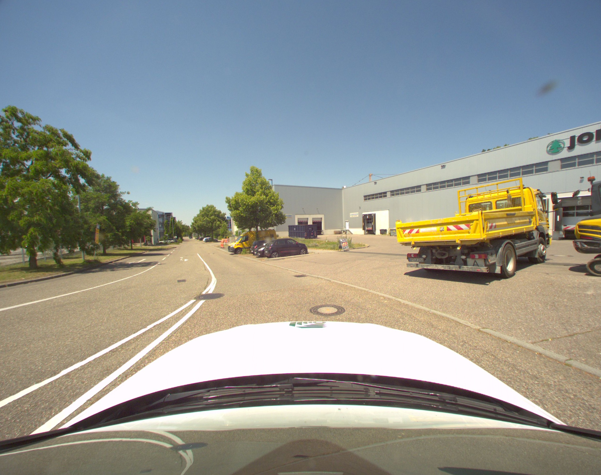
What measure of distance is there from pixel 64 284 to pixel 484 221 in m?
14.6

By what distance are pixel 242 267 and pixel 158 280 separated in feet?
15.3

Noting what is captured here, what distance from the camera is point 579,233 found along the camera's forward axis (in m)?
6.15

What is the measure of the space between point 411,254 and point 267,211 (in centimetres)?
1793

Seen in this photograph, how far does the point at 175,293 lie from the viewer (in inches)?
266

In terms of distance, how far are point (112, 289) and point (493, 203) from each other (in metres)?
14.3

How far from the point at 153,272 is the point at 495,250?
1443 cm

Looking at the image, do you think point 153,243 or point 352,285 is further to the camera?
point 153,243

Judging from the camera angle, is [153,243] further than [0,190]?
Yes

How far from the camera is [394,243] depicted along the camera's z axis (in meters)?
25.0

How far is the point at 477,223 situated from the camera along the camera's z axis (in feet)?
19.1

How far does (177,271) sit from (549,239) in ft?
55.2

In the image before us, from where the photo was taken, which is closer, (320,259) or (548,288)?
(548,288)

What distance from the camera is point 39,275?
11.1m

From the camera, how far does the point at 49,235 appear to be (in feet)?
40.0

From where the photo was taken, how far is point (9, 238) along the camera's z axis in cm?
1212

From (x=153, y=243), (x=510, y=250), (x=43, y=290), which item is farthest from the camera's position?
(x=153, y=243)

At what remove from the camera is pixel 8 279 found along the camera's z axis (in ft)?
32.6

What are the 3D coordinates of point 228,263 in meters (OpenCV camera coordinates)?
(-5.43, 1.93, 16.04)

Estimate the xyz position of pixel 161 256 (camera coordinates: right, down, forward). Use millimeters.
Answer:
(-16187, 2250, 25380)

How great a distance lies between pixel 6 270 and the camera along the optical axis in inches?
498

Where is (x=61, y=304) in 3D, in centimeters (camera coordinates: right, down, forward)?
(-624, 172, 576)

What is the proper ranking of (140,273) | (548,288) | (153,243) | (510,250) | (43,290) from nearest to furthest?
(548,288) < (510,250) < (43,290) < (140,273) < (153,243)
